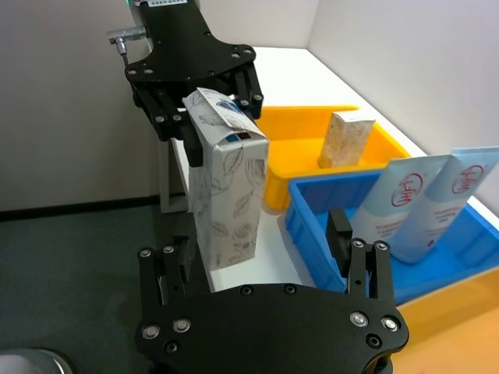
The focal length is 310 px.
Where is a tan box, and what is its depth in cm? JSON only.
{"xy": [348, 139], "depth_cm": 45.8}
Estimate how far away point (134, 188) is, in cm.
125.0
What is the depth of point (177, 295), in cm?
13.2
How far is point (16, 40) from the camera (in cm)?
79.4
